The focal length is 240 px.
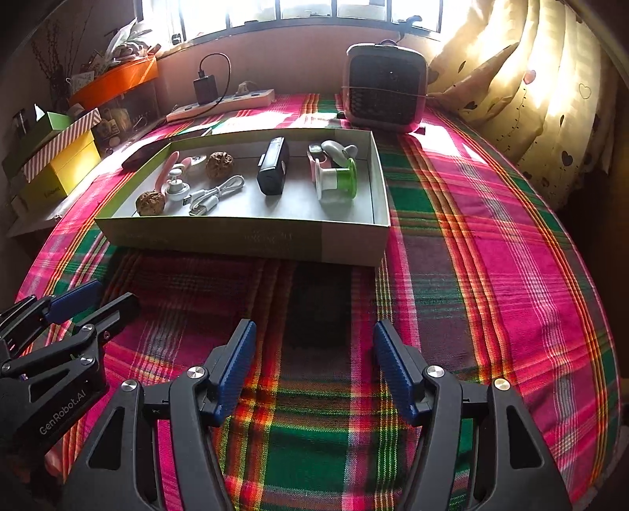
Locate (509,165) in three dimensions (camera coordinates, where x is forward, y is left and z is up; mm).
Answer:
(272, -320, 160)

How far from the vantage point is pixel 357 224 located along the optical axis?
126mm

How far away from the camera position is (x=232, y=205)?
0.651ft

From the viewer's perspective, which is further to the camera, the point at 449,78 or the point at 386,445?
the point at 449,78

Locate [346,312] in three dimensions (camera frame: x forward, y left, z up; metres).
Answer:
(0.136, -0.019, -0.028)

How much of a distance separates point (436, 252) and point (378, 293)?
6.1 centimetres

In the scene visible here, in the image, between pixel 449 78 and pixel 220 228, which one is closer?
pixel 220 228

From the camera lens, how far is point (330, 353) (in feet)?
0.397

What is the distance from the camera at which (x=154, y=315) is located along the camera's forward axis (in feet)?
0.443

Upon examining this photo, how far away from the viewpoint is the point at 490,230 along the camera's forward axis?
0.575ft

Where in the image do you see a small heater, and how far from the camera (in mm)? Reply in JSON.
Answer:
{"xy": [385, 92], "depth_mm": 254}

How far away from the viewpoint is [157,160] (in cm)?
22.2

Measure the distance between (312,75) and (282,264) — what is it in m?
0.579

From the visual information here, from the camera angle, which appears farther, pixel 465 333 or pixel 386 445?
pixel 465 333

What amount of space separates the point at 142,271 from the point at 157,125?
54.6cm

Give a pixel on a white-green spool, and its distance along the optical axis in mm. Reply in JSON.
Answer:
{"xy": [338, 181], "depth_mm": 181}

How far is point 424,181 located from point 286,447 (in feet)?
0.816

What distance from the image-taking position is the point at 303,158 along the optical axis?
242mm

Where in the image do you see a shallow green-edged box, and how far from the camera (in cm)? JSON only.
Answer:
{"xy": [244, 240], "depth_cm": 14.6}

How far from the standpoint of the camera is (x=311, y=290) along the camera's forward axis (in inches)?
5.75
